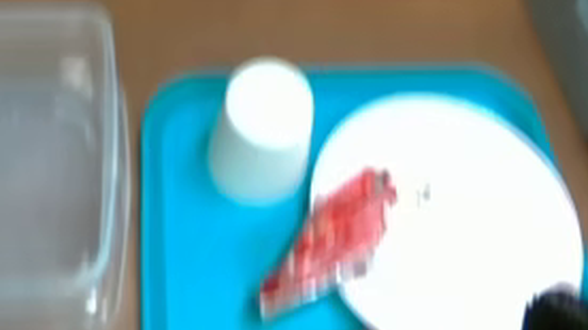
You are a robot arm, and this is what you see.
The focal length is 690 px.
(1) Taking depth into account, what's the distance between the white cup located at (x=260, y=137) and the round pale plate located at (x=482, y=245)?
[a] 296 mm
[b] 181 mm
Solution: [b]
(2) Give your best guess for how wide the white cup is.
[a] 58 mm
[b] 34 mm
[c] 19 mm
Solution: [a]
